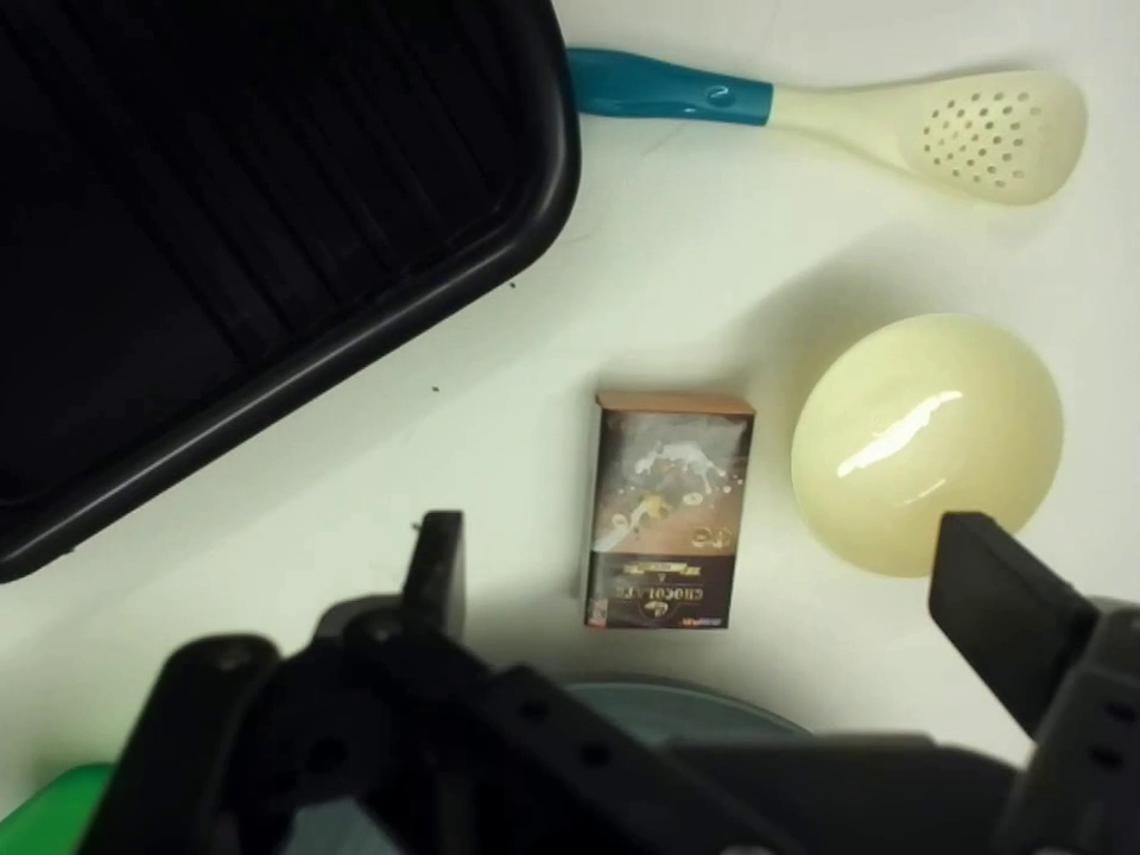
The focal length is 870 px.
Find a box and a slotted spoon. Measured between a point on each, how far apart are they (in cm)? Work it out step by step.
Box: at (673, 437), depth ≈ 26.4 cm
Slotted spoon: at (980, 132), depth ≈ 25.7 cm
Gap across the image ≈ 12.7 cm
Depth gap = 26.4 − 25.7 = 0.7 cm
Distance = √(gap across the image² + depth gap²) = √(12.7² + 0.7²) = 12.7 cm
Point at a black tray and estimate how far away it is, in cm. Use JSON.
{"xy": [130, 206], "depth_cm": 25.8}
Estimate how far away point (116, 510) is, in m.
0.258
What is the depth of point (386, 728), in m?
0.111
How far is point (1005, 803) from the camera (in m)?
0.078
